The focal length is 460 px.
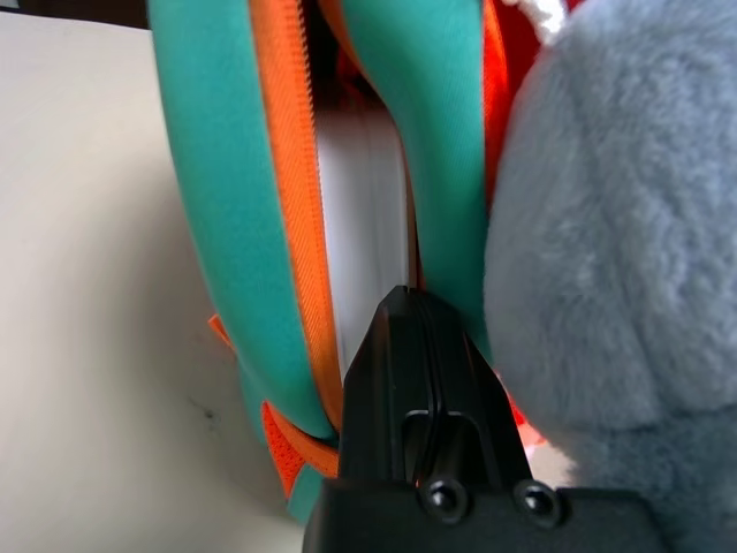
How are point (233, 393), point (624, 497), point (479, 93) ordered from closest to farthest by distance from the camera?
point (624, 497) → point (479, 93) → point (233, 393)

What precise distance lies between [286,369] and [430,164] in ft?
0.194

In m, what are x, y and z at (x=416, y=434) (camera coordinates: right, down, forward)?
(0.009, 0.029, 0.086)

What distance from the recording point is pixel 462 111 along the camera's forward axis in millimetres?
97

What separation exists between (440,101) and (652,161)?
0.043 meters

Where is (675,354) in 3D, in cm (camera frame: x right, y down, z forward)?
(4.5, 1.1, 6.6)

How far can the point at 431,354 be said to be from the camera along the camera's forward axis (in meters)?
0.098

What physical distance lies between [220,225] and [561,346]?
0.070 meters

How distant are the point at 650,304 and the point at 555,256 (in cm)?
1.9

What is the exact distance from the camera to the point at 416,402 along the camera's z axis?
8.7 cm

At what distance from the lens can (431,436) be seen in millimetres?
86

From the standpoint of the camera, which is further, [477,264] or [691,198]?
[477,264]

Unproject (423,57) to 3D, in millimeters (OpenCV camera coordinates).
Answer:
(11, -45, 92)

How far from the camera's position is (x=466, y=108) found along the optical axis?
97 mm

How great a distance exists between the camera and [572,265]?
0.267ft

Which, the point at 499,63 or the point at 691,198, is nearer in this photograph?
the point at 691,198

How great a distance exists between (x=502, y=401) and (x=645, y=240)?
0.040 m

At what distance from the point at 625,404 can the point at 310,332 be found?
6.5 centimetres

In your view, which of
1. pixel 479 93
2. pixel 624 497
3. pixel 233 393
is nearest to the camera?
pixel 624 497

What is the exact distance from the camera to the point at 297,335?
106 millimetres

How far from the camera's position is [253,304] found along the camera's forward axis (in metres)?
0.100

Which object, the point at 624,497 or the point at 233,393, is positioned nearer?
the point at 624,497

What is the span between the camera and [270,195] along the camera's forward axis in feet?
0.294
